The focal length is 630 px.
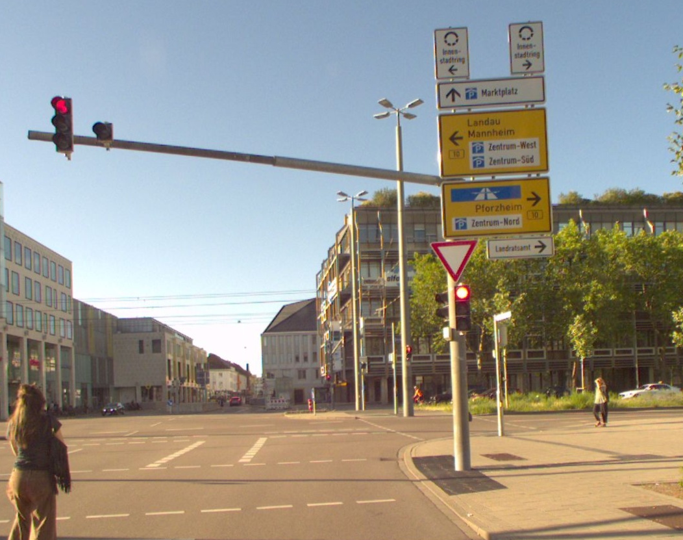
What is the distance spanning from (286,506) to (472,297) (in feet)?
188

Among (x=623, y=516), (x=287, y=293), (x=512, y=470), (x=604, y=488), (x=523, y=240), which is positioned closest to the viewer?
(x=623, y=516)

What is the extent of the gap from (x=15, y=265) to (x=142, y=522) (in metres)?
72.0

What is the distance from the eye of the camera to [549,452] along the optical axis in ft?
42.6

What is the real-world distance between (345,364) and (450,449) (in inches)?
2062

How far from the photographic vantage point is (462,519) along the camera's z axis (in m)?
7.02

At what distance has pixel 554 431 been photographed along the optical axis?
1897 centimetres

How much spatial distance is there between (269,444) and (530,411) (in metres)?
15.9

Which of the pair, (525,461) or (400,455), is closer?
(525,461)

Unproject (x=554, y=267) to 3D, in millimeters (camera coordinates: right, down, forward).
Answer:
(20062, 73, 61824)

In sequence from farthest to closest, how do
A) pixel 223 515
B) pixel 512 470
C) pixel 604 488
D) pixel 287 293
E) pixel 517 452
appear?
pixel 287 293, pixel 517 452, pixel 512 470, pixel 604 488, pixel 223 515

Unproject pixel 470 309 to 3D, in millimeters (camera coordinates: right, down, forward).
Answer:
(11298, 3681, 56669)

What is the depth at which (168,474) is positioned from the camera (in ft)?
36.1

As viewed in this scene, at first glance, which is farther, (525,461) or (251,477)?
(525,461)

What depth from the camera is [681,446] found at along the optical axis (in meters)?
13.1

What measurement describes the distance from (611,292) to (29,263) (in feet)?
206

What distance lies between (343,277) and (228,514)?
67.5 metres

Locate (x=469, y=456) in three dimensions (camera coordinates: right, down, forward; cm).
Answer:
(270, 389, 1299)

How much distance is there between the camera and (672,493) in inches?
305

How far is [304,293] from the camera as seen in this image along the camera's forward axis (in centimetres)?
3489

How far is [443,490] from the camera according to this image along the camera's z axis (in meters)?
8.78

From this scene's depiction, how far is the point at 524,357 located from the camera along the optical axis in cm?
6745

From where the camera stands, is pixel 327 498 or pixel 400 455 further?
pixel 400 455
